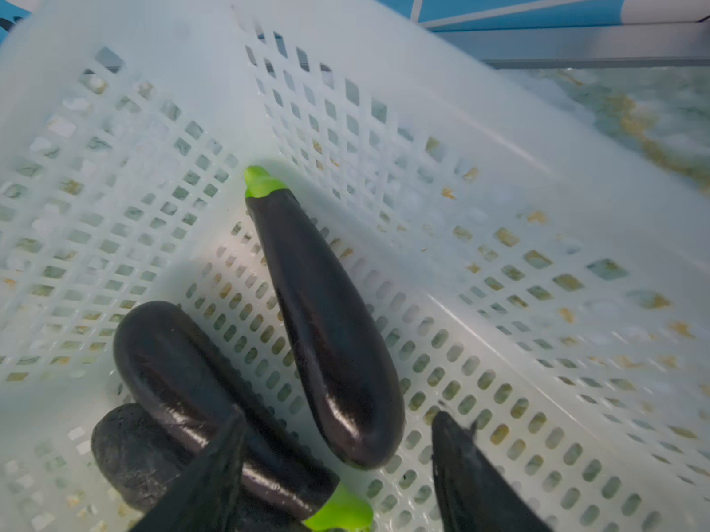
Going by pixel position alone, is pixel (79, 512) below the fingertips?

yes

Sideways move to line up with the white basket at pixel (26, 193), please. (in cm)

left 12.9

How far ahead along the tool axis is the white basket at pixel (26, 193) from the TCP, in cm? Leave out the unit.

6.0

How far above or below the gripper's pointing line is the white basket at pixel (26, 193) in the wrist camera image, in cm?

up 5.6

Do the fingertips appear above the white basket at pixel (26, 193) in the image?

no

